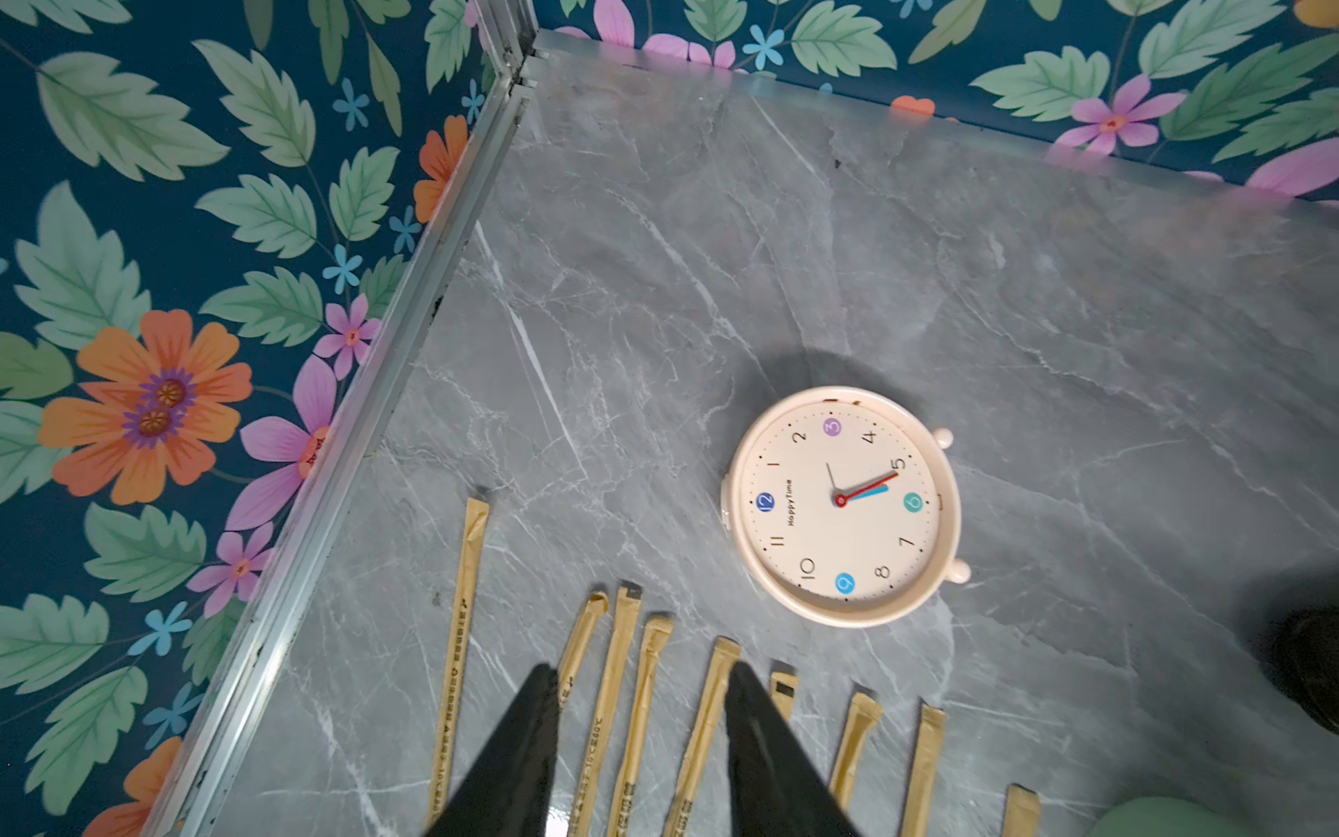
**Question:** How much is the width of the clock? Tell me briefly.
**Answer:** The span of the clock from edge to edge is 0.129 m.

**Question:** What's the depth to the clock? Tell me briefly.
**Answer:** Looking through the camera, the clock is about 0.267 m away.

